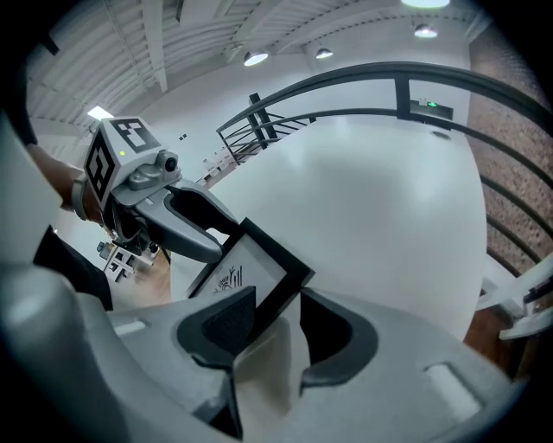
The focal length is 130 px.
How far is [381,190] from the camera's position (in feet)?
0.503

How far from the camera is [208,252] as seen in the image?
114mm

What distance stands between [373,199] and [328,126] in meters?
0.417

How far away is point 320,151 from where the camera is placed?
0.945ft

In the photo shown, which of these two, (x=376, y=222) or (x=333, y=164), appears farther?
(x=333, y=164)

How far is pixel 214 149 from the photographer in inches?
127.07

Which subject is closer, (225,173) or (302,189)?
(302,189)

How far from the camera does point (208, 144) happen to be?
3094mm

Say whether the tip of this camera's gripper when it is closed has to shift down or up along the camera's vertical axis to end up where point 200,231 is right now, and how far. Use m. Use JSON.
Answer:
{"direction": "up", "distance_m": 0.044}

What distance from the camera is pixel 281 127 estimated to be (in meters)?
3.239

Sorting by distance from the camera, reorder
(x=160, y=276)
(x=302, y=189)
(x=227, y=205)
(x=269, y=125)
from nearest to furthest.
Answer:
(x=302, y=189)
(x=227, y=205)
(x=269, y=125)
(x=160, y=276)

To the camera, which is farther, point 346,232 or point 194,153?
point 194,153

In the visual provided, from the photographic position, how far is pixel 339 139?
0.990 ft

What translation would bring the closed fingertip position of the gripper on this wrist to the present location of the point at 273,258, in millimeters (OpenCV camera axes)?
(3, -20, 9)

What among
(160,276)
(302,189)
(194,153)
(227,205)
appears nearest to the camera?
(302,189)

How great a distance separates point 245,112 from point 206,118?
2797mm

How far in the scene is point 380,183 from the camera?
161mm

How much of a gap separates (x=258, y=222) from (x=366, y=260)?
0.516ft

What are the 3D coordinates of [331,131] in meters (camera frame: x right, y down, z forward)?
(0.178, -0.297, 0.361)

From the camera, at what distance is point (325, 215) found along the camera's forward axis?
0.550ft

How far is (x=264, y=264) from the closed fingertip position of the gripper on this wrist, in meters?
0.018

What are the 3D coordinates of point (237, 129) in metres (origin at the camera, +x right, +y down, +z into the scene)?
(-1.115, -2.577, 3.090)

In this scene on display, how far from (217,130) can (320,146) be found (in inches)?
107.41

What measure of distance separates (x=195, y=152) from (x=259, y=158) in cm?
380.8

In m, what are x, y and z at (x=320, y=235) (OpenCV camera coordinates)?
(0.052, 0.016, 0.151)

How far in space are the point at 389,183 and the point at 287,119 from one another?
43.08 inches

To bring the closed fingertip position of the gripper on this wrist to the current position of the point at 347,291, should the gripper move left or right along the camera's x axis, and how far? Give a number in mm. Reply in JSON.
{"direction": "right", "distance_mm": 72}
